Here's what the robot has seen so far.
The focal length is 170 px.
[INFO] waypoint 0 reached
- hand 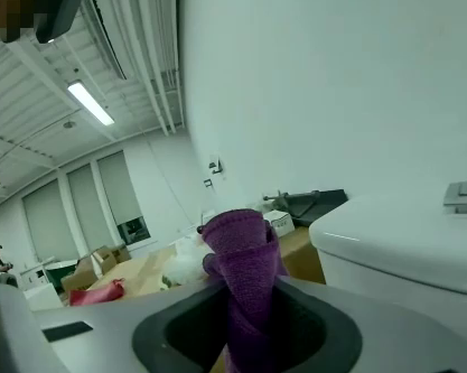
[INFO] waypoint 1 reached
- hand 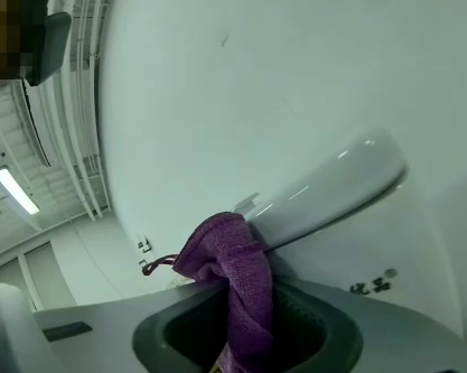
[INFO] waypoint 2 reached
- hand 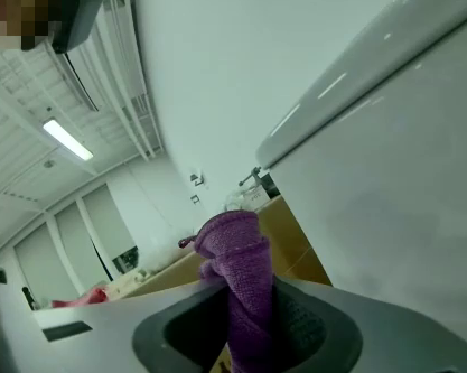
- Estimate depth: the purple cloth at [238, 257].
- 0.3 ft
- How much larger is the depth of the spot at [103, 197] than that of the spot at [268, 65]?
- 9.9 ft
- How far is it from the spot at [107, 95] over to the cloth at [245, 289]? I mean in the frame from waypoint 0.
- 10.8 ft
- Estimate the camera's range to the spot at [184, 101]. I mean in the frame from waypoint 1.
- 1.6 ft
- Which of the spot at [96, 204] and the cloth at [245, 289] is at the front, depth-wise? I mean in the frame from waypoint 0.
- the cloth at [245, 289]
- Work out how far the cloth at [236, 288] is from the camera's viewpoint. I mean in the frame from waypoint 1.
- 0.3 ft
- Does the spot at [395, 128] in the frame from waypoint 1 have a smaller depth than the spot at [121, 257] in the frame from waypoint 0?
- yes
